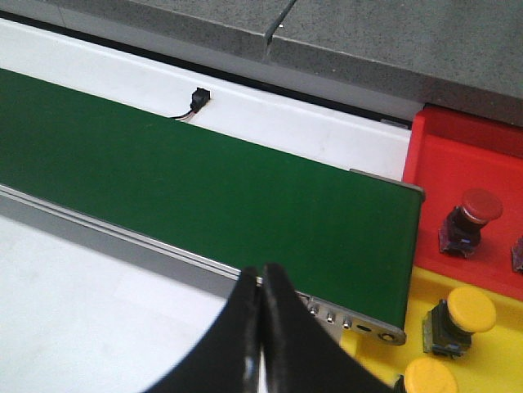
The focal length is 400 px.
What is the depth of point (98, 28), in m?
0.653
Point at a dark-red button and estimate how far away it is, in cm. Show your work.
Location: (478, 209)
Edges: (476, 223), (487, 190)
Span in pixels = √((487 - 476)² + (223 - 190)²) = 35 px
True span ≈ 3.6 cm
Distance = focal length · true span / span in pixels = 400 · 3.6 / 35 = 41.1 cm
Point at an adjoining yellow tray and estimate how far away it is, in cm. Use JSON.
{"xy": [380, 353], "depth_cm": 37.2}
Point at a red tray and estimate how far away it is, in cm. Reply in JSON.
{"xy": [441, 164], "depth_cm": 52.6}
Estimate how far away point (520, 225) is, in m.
0.467
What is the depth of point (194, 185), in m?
0.404
